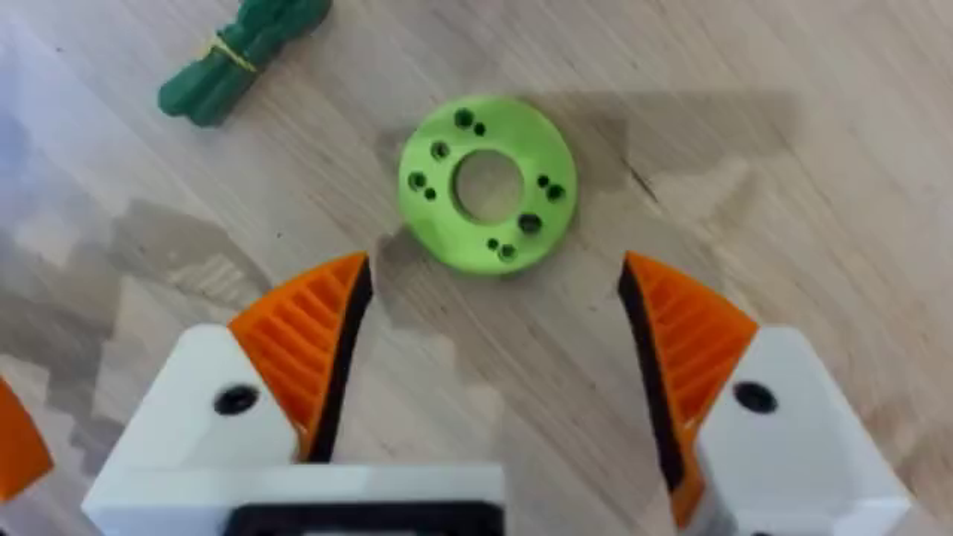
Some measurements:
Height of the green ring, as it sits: 2.3 cm
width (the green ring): 8.7 cm
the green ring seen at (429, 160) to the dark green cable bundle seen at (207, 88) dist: 11.3 cm
